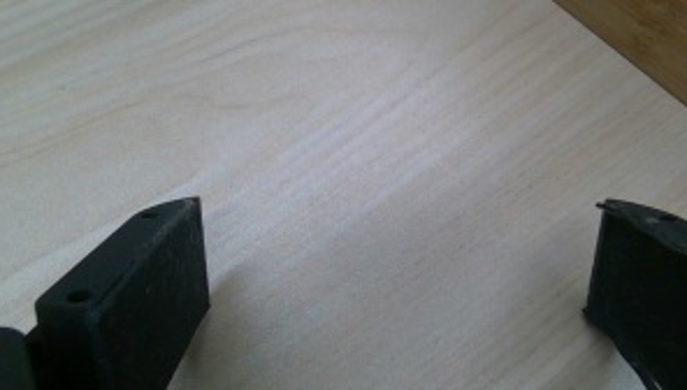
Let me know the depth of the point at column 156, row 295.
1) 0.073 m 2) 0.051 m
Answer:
1
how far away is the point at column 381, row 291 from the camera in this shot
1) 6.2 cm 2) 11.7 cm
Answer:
2
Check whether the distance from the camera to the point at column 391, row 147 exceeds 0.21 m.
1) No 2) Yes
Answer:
1
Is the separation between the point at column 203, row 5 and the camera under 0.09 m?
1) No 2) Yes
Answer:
1
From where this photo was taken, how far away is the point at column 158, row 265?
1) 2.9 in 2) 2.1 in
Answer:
1
